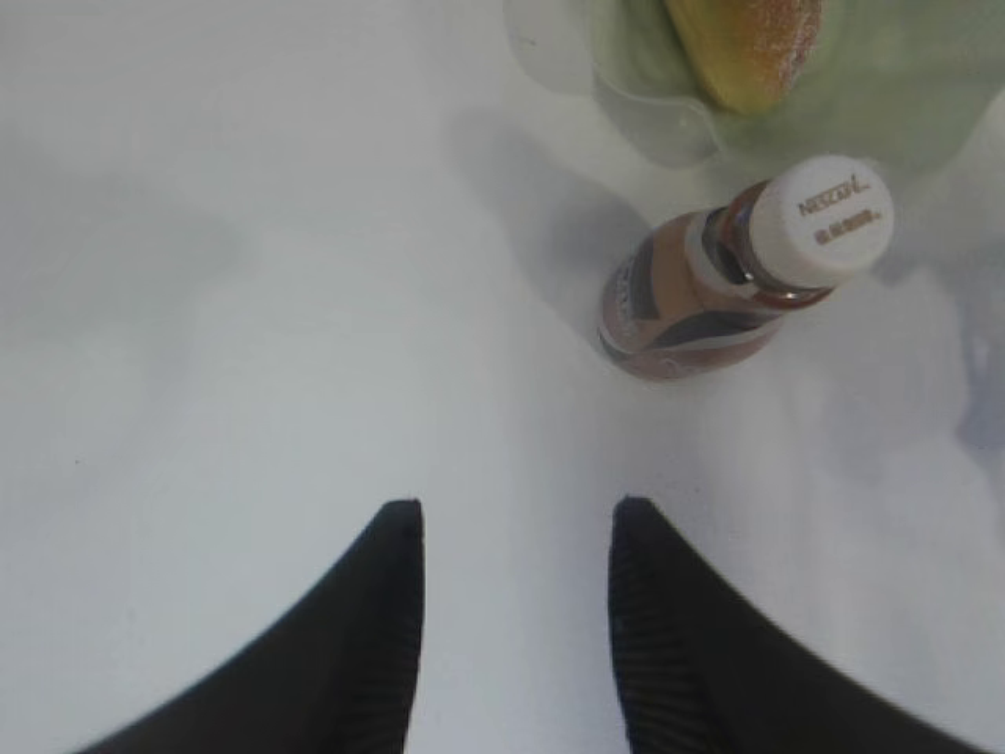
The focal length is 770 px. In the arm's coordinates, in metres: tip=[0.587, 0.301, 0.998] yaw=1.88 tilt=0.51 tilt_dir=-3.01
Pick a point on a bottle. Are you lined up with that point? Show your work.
Bottle: pixel (702, 294)
Going straight down, the gripper lands at: (458, 488)
Error right in the picture ≈ 0.072 m
Error up in the picture ≈ 0.066 m
Picture right, in the arm's axes = (cos(yaw), sin(yaw)) = (cos(1.88), sin(1.88)) = (-0.304, 0.953)
Picture up, in the arm's axes = (-sin(yaw), cos(yaw)) = (-0.953, -0.304)
Move = error right · picture right + error up · picture up = 0.072 · (-0.304, 0.953) + 0.066 · (-0.953, -0.304) = (-0.085, 0.049) m
New position = tip + move = (0.587, 0.301) + (-0.085, 0.049) = (0.502, 0.350) m
Distance to move = √((-0.085)² + 0.049²) = 0.098 m
Lined up (within 0.02 m)? 0.098 ≥ 0.02, so no
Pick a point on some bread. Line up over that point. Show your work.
Bread: pixel (748, 47)
Going straight down, the gripper lands at: (458, 488)
Error right in the picture ≈ 0.113 m
Error up in the picture ≈ 0.184 m
Picture right, in the arm's axes = (cos(yaw), sin(yaw)) = (cos(1.88), sin(1.88)) = (-0.304, 0.953)
Picture up, in the arm's axes = (-sin(yaw), cos(yaw)) = (-0.953, -0.304)
Move = error right · picture right + error up · picture up = 0.113 · (-0.304, 0.953) + 0.184 · (-0.953, -0.304) = (-0.210, 0.052) m
New position = tip + move = (0.587, 0.301) + (-0.210, 0.052) = (0.377, 0.353) m
Distance to move = √((-0.210)² + 0.052²) = 0.216 m
Lined up already (within 0.02 m)? 0.216 ≥ 0.02, so no
